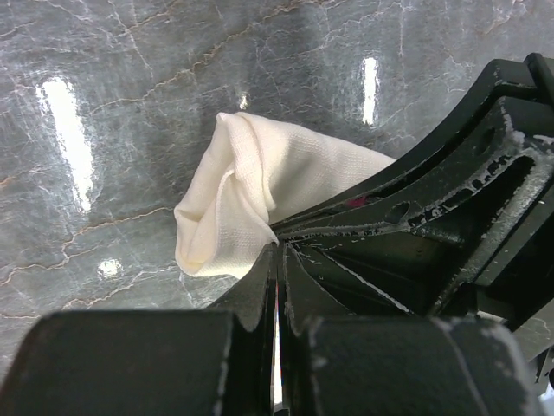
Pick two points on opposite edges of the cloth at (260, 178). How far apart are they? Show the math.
Real size ≈ 5.3 cm
Edge pixels: (216, 121), (289, 216)
Size in the image = √((289 − 216)² + (216 − 121)²) = 120 px
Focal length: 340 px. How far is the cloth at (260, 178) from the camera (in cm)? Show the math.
Depth = focal length × real size / size in the image = 340 × 5.3 / 120 = 15.0 cm
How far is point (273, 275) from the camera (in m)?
0.109
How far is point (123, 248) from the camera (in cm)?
16.3
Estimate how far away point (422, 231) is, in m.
0.102
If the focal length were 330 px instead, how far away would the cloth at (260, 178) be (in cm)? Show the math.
Depth = focal length × real size / size in the image = 330 × 5.3 / 120 = 14.6 cm
